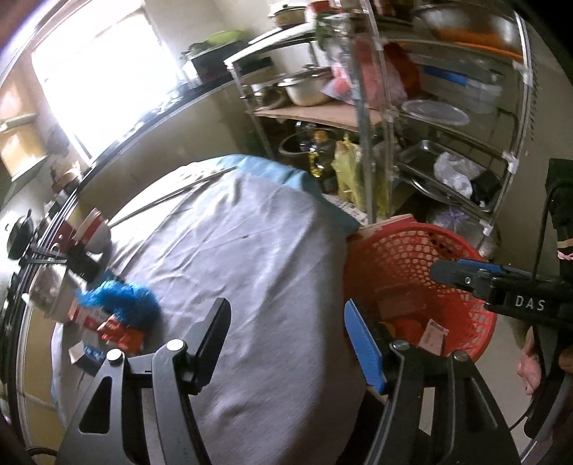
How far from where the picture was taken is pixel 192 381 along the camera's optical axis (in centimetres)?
6.1

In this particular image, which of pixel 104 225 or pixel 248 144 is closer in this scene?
pixel 104 225

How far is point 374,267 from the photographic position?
0.342 meters

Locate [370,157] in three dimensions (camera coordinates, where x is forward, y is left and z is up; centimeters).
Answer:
(52.7, -22.6, 23.6)

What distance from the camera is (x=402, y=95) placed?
1.481 ft

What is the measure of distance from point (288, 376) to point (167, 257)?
29.7 cm

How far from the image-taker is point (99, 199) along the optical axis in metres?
1.135

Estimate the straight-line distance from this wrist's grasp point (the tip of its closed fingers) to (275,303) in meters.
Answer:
0.113

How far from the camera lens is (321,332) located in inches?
8.05

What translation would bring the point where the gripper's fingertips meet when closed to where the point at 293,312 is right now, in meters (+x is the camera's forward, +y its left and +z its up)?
(0.096, -0.008, -0.036)

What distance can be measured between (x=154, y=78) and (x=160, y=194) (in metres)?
1.739

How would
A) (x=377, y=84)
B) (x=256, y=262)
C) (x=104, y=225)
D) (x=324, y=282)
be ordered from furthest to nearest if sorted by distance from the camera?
1. (x=104, y=225)
2. (x=377, y=84)
3. (x=256, y=262)
4. (x=324, y=282)

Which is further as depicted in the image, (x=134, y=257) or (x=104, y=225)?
(x=104, y=225)

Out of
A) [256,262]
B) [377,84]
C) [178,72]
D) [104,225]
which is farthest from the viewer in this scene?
[178,72]

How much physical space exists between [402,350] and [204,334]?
8.1 cm

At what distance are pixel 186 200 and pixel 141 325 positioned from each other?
301 mm

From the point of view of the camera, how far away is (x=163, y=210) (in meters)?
0.481

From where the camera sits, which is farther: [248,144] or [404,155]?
[248,144]

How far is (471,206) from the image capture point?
1.179 ft

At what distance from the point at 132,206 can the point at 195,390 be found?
74.2 centimetres

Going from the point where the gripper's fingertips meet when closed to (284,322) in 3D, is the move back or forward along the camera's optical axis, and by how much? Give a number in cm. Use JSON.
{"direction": "forward", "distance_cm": 9.3}

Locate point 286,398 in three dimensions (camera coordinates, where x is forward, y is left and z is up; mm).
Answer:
(174, 0, -146)

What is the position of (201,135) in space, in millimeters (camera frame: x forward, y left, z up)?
(1325, 594, 773)

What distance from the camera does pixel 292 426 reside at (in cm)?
15.5

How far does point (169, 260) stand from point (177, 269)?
3.6cm

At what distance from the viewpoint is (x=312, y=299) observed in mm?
228

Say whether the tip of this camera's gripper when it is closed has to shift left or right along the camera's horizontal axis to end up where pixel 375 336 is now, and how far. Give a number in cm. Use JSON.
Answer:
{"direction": "right", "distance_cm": 3.8}
